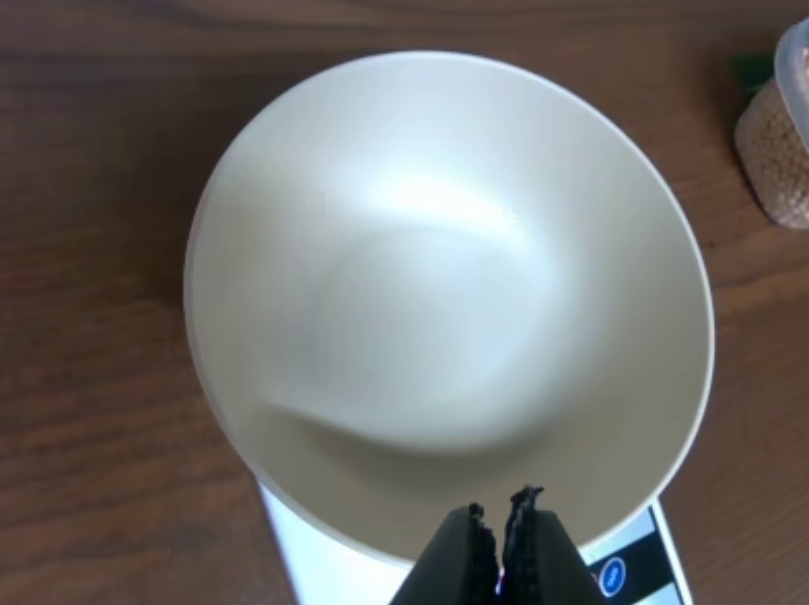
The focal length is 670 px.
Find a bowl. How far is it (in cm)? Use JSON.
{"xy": [447, 291], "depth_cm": 27.4}
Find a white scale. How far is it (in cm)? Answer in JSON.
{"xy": [346, 583], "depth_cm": 24.2}
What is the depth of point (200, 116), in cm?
29.6
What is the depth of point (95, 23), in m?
0.292
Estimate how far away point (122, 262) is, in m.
0.267
